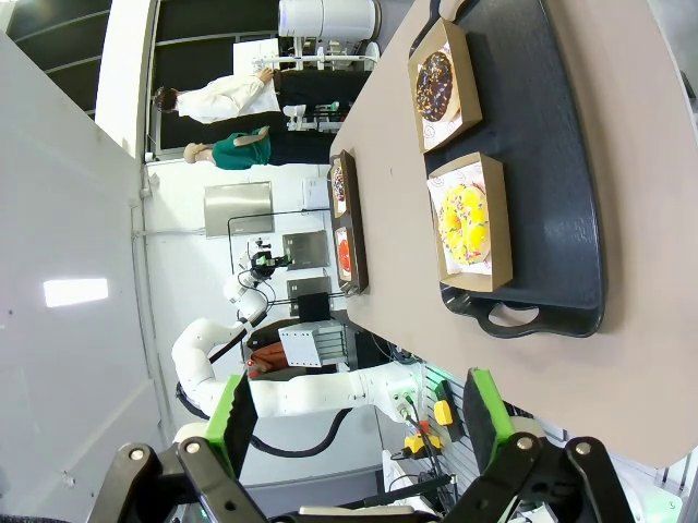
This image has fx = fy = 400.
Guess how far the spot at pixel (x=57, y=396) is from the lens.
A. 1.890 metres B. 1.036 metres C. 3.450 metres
A.
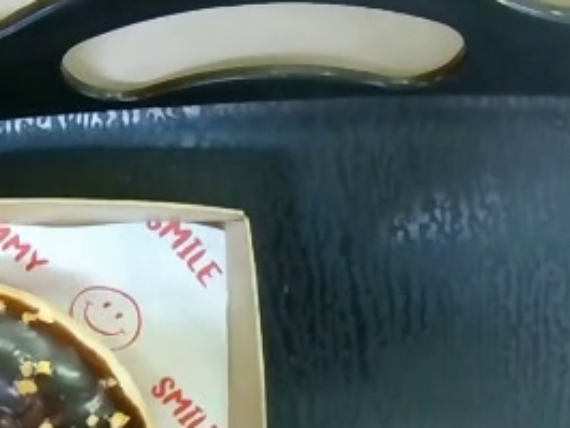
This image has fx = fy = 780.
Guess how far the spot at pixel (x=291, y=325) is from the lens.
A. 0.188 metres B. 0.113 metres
A.
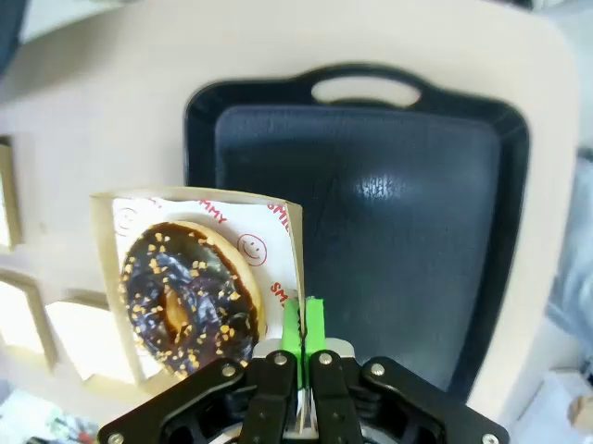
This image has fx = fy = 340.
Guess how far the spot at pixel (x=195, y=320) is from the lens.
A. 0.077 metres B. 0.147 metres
B.
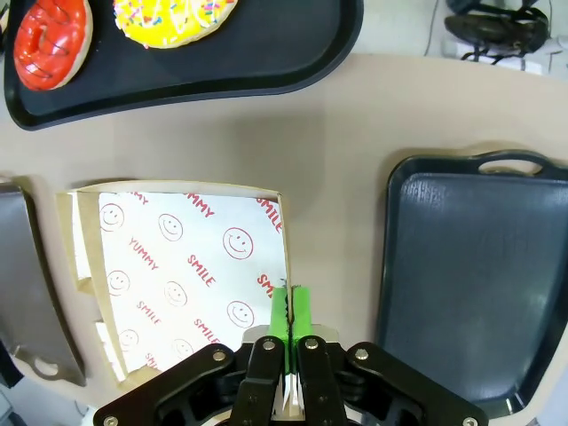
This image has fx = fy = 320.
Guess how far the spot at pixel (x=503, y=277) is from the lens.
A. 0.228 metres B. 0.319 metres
B.
